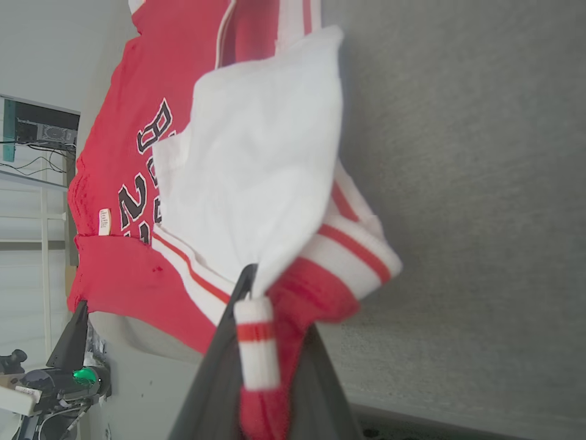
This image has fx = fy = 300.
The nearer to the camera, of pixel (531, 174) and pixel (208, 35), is pixel (531, 174).
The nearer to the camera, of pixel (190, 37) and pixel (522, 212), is pixel (522, 212).
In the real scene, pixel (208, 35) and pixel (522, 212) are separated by 19 centimeters, point to point.
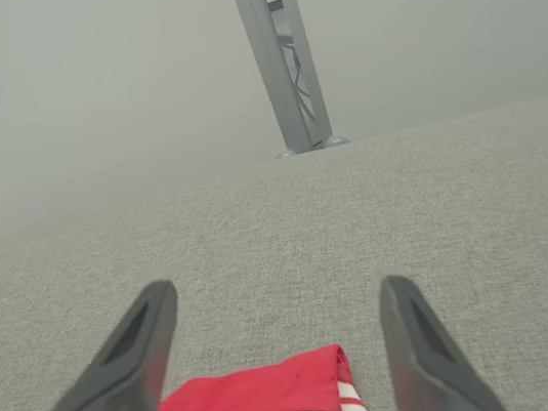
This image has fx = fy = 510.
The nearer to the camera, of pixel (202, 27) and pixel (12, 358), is pixel (12, 358).
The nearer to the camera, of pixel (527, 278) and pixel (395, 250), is pixel (527, 278).
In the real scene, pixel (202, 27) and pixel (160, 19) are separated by 5 centimeters, point to point.
